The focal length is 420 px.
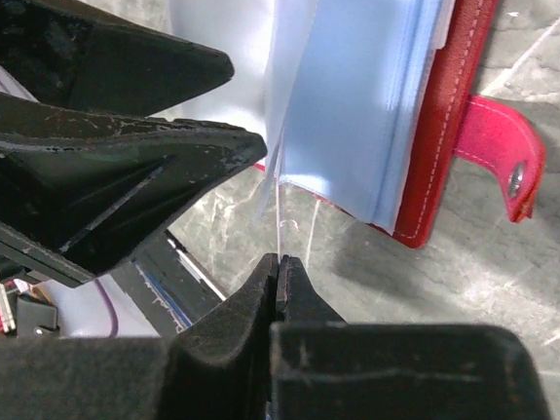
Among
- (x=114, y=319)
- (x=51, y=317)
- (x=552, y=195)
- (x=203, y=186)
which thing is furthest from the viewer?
(x=51, y=317)

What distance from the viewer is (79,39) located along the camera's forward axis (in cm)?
15.7

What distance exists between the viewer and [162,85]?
0.598 feet

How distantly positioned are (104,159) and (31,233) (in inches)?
1.18

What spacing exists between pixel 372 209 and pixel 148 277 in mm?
273

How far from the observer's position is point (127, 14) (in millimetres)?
294

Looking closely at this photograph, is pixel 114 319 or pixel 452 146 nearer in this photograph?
pixel 452 146

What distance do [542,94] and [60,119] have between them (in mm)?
140

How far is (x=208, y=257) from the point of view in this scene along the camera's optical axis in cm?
30.2

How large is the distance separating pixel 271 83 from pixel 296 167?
0.132ft

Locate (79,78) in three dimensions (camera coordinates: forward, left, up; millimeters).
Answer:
(168, 78, 51)

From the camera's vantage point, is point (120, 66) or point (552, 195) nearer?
point (552, 195)

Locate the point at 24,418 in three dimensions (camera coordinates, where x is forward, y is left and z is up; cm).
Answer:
(3.0, 1.8, -1.5)

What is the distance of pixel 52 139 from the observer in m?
0.111

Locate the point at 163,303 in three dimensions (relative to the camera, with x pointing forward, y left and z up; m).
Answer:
(0.372, 0.101, -0.081)

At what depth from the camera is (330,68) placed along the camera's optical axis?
16.4 centimetres

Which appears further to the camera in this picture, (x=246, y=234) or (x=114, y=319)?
(x=114, y=319)

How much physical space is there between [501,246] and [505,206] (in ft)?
0.052

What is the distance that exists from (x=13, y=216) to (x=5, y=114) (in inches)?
1.21

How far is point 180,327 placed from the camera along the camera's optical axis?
1.164 feet

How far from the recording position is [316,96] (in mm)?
174

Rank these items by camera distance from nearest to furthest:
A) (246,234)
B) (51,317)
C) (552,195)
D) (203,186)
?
(552,195) → (203,186) → (246,234) → (51,317)

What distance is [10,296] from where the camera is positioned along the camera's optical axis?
127.8 cm
